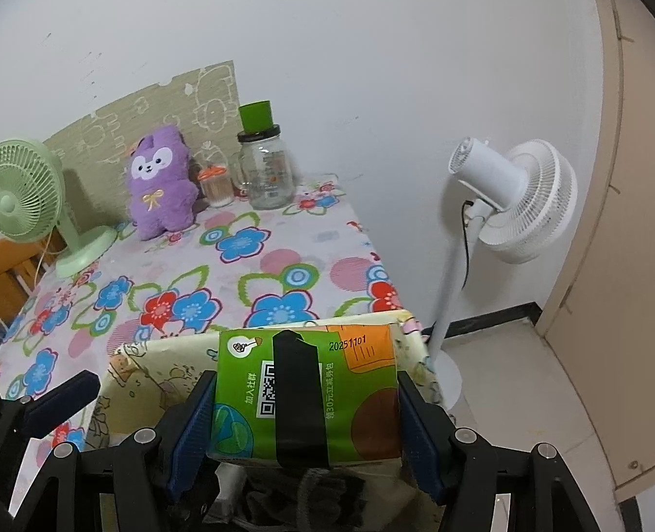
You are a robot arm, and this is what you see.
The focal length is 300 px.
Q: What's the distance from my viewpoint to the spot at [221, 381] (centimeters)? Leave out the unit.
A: 10.4
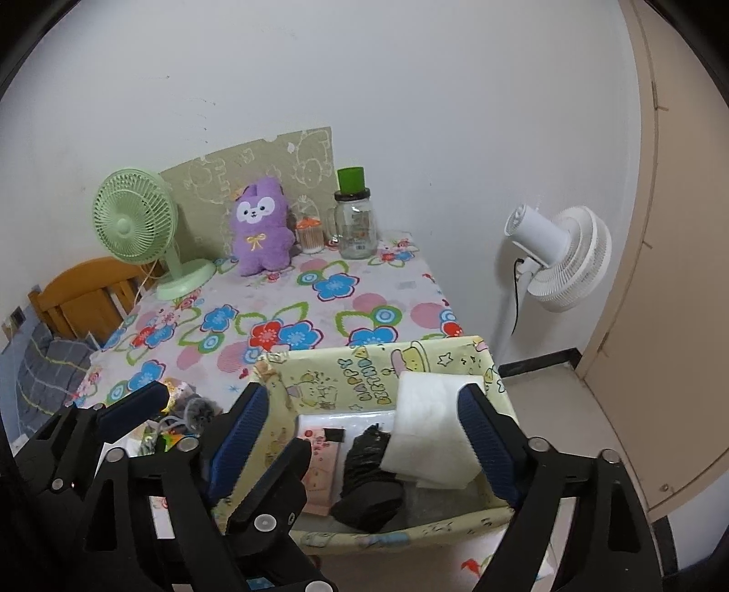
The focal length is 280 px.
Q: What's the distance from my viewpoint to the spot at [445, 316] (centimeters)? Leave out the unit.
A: 41.2
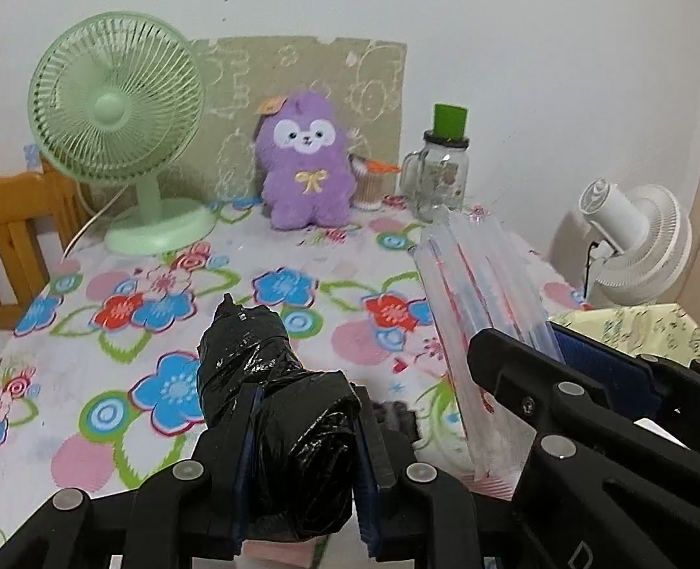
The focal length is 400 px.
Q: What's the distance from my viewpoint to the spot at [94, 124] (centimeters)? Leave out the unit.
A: 34.7
